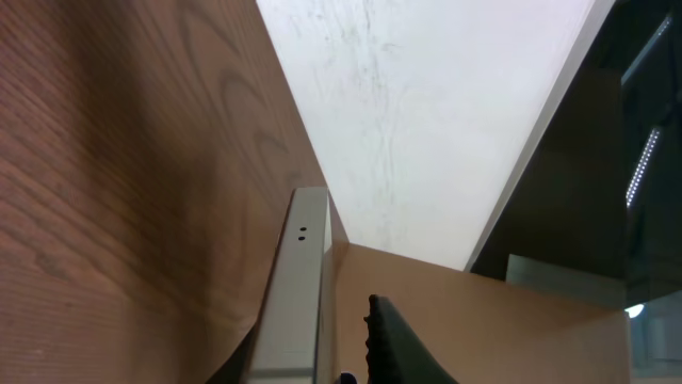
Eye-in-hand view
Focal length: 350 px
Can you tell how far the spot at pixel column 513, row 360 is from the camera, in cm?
Close to 86.4 centimetres.
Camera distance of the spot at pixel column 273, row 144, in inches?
Approximately 21.3 inches.
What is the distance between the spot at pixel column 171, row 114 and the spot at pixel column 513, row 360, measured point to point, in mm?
Looks like 938 millimetres.
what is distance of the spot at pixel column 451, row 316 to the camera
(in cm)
About 94.2 centimetres.
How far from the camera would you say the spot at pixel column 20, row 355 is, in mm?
Depth: 254 millimetres.
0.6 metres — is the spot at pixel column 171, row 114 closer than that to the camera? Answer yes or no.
Yes
